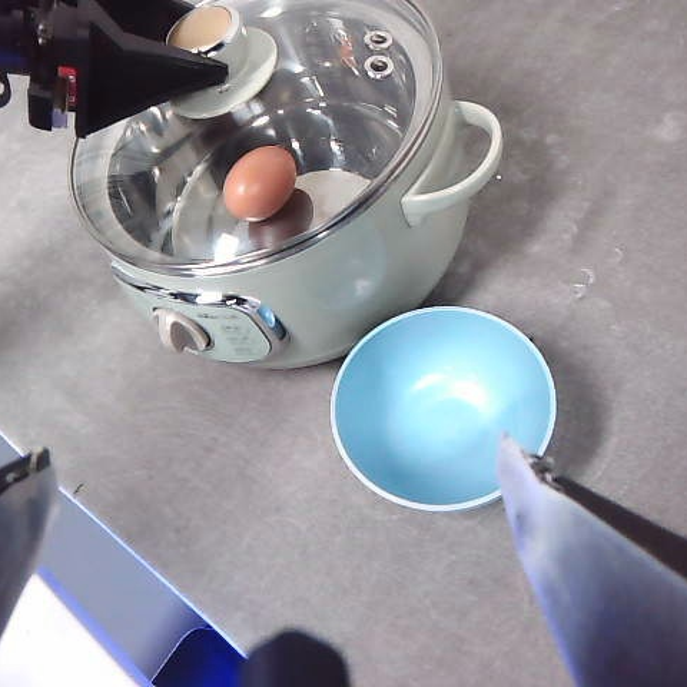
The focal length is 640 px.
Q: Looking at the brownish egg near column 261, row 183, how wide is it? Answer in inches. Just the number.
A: 1.9
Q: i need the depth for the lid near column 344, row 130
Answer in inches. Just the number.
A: 18.8
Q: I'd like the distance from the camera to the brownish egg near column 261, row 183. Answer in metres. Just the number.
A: 0.432
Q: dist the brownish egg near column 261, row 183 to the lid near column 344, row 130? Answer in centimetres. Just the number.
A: 9.0
